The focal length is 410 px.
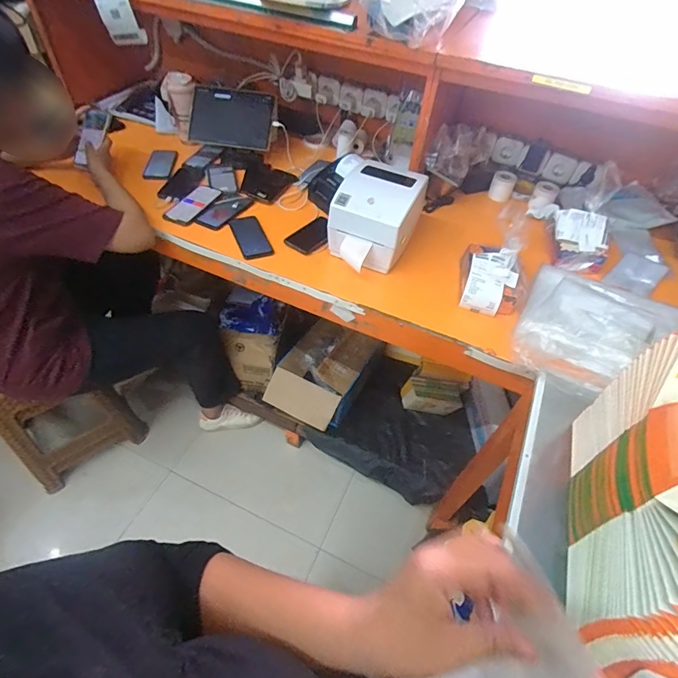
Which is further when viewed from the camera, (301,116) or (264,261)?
(301,116)

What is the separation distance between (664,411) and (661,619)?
0.680 feet

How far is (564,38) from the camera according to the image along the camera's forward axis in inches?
43.60

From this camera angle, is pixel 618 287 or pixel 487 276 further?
pixel 618 287

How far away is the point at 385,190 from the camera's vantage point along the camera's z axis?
35.52 inches

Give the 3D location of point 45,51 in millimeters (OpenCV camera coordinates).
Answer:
(-966, -949, 1344)

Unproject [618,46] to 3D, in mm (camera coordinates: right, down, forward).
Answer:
(747, -782, 1091)

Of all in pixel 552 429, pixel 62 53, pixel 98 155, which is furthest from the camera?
pixel 62 53

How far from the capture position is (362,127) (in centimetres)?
128.0

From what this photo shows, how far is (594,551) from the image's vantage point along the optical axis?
0.514 m

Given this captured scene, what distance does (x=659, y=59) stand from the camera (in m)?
1.095

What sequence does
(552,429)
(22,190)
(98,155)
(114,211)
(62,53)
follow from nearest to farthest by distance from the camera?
(552,429)
(22,190)
(114,211)
(98,155)
(62,53)

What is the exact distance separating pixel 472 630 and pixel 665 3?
150.1cm

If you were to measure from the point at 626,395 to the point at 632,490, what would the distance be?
5.70 inches

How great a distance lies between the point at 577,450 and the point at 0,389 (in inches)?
47.62

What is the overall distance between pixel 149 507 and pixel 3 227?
38.45 inches

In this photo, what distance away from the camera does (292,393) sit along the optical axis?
1351 mm

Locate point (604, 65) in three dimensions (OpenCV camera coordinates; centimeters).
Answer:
(71.4, -73.7, 109.8)

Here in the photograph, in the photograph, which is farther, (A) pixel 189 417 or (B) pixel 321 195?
(A) pixel 189 417

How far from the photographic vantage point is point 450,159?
1.070 metres

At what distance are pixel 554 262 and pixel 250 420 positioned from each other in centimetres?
113.1

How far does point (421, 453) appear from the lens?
4.493 ft

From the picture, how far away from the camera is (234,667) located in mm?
240
